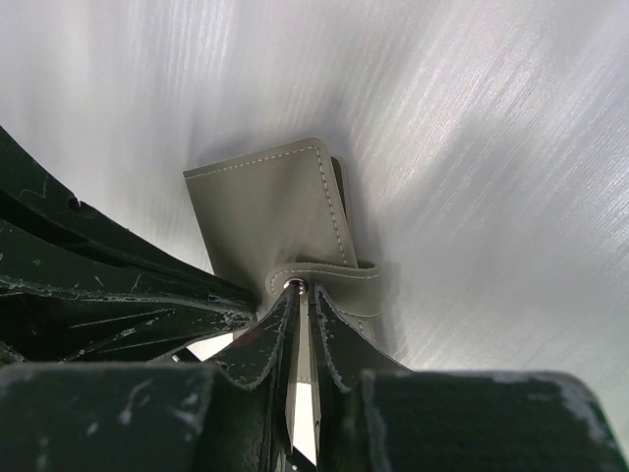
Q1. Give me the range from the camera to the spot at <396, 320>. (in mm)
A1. 156 mm

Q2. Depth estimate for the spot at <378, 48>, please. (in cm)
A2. 12.4 cm

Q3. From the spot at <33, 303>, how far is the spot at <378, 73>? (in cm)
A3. 14.2 cm

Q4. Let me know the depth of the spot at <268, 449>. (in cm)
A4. 6.1 cm

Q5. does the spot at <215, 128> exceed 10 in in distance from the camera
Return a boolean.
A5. False

